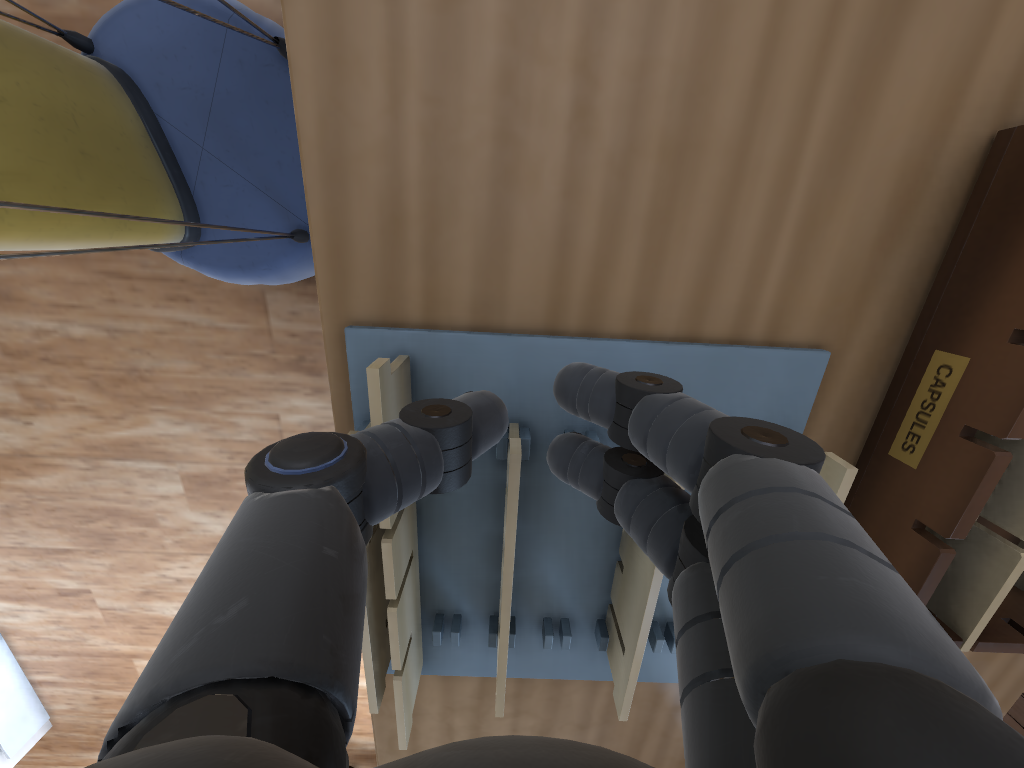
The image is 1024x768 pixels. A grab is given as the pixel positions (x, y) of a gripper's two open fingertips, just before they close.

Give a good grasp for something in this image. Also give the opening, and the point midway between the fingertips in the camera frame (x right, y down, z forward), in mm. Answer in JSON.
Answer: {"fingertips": [[487, 565], [526, 566]], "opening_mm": 27, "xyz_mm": [-4, 124, 257]}

